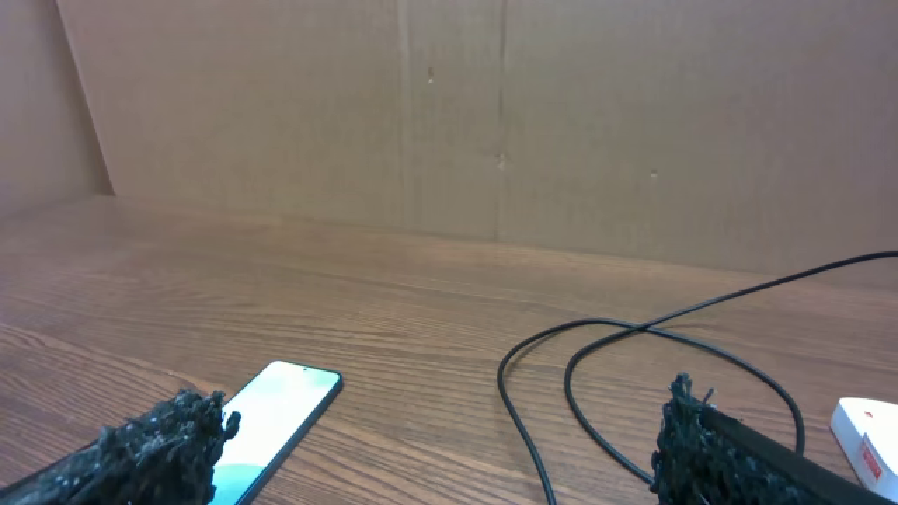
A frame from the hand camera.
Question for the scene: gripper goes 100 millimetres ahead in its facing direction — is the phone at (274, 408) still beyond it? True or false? true
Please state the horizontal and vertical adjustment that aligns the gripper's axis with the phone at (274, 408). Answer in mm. left 134 millimetres, down 188 millimetres
